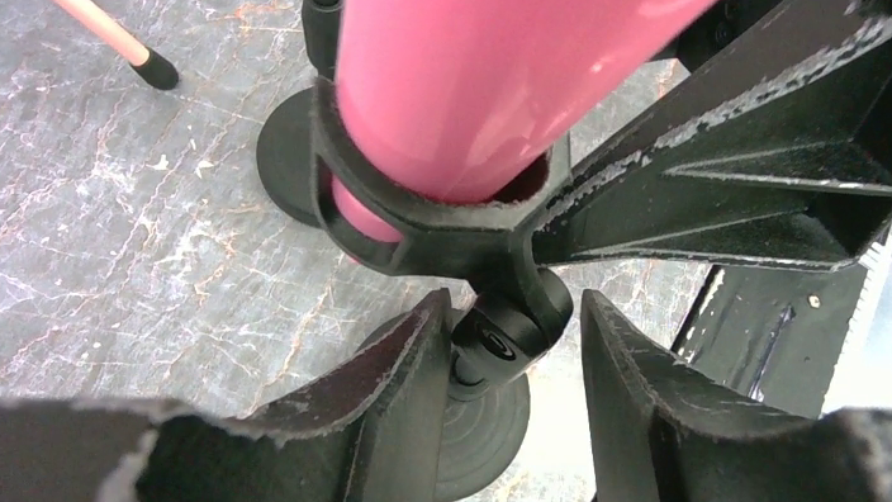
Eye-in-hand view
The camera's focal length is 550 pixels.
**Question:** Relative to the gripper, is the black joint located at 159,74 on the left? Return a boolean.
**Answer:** true

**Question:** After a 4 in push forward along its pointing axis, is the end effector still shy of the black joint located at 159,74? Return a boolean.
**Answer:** true

